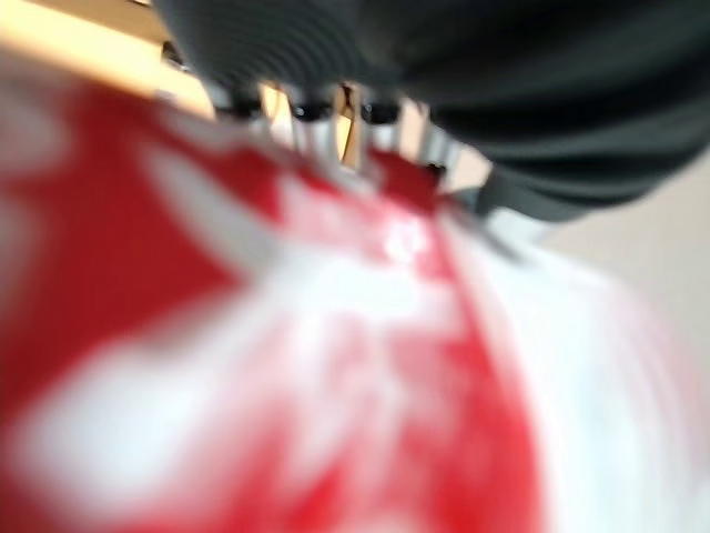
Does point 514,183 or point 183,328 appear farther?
point 183,328

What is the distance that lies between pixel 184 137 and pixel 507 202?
0.449ft

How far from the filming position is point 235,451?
109 mm

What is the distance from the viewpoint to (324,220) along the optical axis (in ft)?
0.282

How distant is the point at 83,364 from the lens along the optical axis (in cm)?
10.3

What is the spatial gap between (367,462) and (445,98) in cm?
11.6

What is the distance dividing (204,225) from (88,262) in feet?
0.128

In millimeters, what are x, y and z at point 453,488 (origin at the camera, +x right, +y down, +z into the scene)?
(32, 72, 123)

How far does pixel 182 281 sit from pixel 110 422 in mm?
47

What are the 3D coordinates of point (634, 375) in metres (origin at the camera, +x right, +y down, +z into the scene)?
(0.108, 0.036, 0.138)

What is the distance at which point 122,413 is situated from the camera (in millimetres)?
103

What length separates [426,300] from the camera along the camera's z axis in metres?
0.094

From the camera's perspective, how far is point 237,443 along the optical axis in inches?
4.31

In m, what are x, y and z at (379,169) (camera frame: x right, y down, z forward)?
(0.005, -0.035, 0.103)

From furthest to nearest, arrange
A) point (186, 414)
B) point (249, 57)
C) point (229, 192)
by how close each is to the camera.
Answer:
point (229, 192) → point (186, 414) → point (249, 57)

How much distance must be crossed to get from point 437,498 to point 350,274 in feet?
0.291

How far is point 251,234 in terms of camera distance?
0.471ft

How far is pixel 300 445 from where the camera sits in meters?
0.115

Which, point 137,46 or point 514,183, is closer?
point 514,183

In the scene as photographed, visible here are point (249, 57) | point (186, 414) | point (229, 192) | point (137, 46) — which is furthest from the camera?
point (137, 46)

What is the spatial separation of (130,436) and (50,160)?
0.337 ft

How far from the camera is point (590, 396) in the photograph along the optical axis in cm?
11.7
